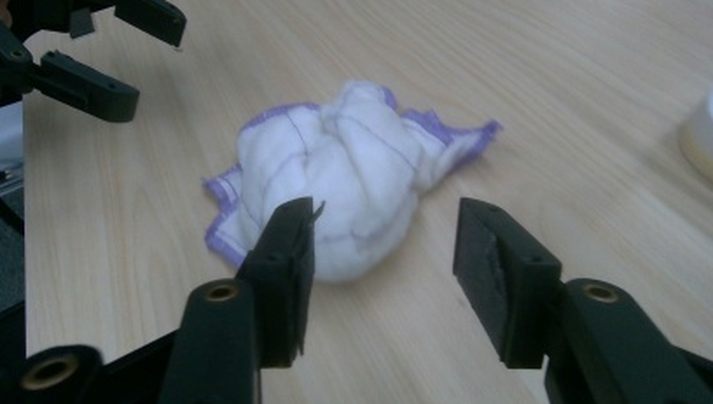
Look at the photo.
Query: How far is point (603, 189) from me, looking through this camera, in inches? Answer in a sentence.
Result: Seen from the camera, point (603, 189) lies at a depth of 7.9 inches.
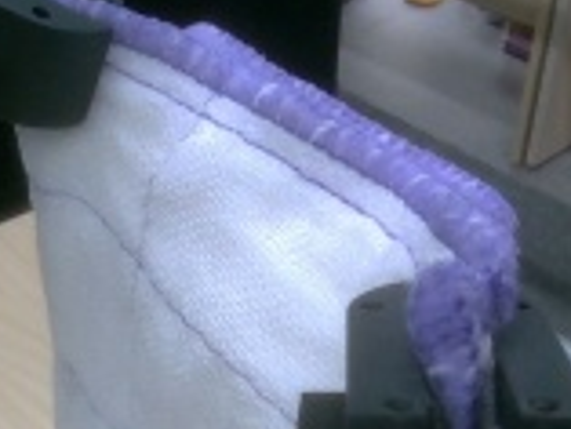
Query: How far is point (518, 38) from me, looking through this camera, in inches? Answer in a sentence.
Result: Seen from the camera, point (518, 38) lies at a depth of 92.0 inches.
